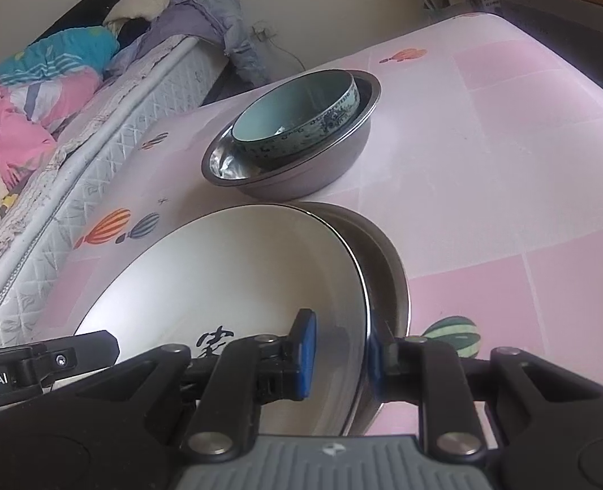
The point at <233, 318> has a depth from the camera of 193 millimetres.
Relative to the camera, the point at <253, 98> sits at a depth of 602 millimetres.
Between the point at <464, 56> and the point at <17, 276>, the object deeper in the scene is the point at <17, 276>.
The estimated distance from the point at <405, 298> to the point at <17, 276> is 733 millimetres.
